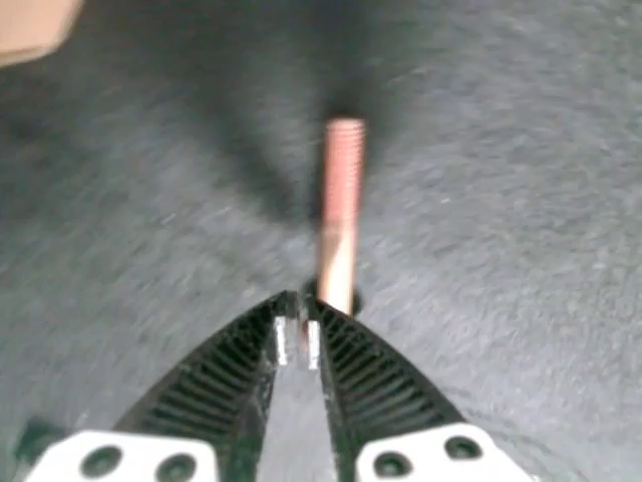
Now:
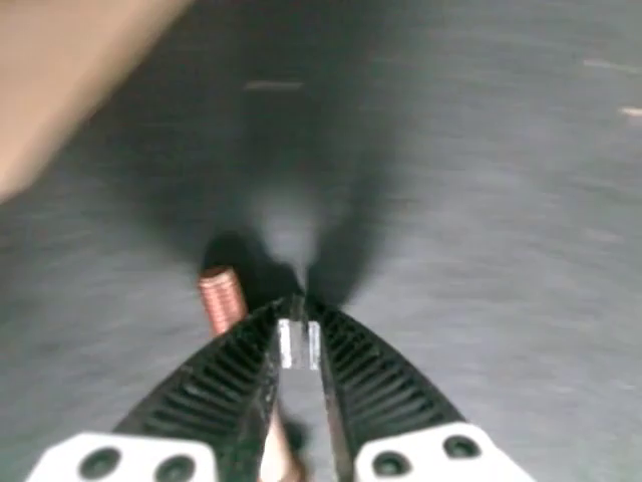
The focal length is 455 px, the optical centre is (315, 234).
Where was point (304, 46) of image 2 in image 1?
out of view
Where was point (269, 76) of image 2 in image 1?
out of view
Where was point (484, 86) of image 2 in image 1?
out of view
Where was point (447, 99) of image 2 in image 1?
out of view
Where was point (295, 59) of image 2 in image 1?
out of view
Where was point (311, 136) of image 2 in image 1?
out of view
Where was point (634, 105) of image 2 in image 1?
out of view
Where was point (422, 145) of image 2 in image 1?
out of view
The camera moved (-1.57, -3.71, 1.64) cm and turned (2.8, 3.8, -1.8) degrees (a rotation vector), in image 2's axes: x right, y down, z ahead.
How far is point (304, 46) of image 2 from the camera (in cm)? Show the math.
In image 1: out of view, so can't triangulate
Estimated depth ~ 10.1 cm
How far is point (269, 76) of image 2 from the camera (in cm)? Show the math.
In image 1: out of view, so can't triangulate
Estimated depth ~ 10.4 cm
